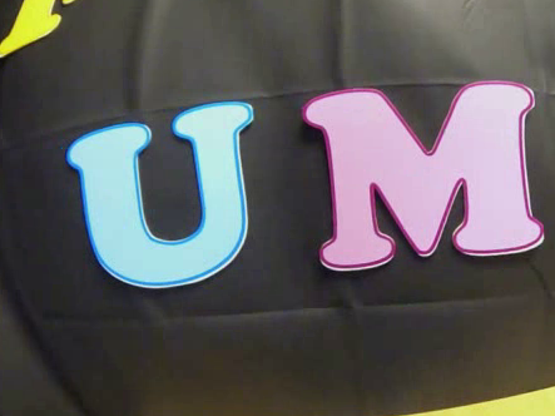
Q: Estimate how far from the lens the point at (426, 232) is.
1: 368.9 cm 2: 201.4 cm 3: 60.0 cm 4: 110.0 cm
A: 3
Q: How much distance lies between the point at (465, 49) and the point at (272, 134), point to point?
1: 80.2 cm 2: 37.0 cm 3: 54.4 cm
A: 2
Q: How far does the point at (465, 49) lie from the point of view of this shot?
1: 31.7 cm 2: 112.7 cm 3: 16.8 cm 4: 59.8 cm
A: 4
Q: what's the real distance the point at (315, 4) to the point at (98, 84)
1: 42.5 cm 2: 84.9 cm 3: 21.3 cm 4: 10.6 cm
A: 1
